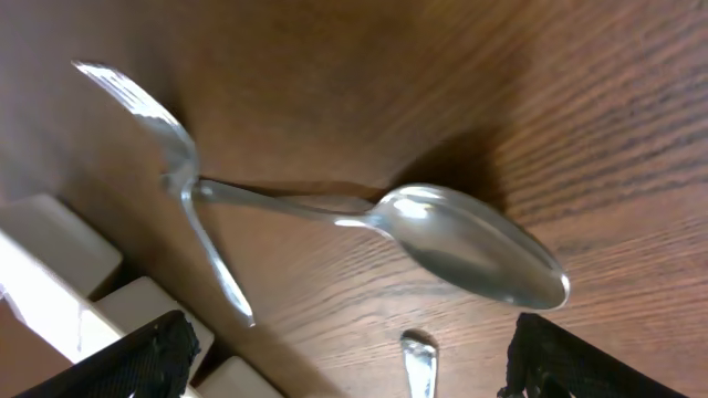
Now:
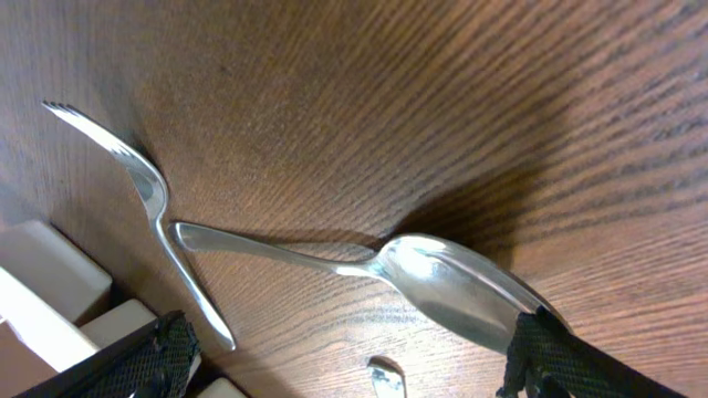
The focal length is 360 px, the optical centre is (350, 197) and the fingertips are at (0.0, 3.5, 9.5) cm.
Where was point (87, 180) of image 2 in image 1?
[104, 151]
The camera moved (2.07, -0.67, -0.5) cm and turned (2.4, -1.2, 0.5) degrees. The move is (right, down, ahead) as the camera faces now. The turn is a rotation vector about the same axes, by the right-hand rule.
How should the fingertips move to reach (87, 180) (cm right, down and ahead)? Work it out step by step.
In image 1: (104, 151)
Lens distortion: small
Without the rotation = (104, 151) rotated by (-2.4, 1.2, -0.5) degrees = (116, 169)
Parallax in x = 116 − 87 = 29 px
Pixels from centre = 116 − 350 = -234 px
Depth = (focal length × move right − pixels from centre × move ahead) ÷ parallax = (360 × 2.07 − (-234) × (-0.5)) ÷ 29 = (745.2 − 117) ÷ 29 = 628.2 ÷ 29 = 21.7 cm
Right of the camera = (x − centre x) × depth ÷ focal length = (87 − 350) × 21.7 ÷ 360 = -15.9 cm
Down from the camera = (y − centre y) × depth ÷ focal length = (180 − 197) × 21.7 ÷ 360 = -1.0 cm
Offset = (right, down, depth) − fingertips = (-15.9, -1.0, 21.7) − (0.0, 3.5, 9.5) = (-15.9, -4.5, 12.2) cm
Between the fingers? no
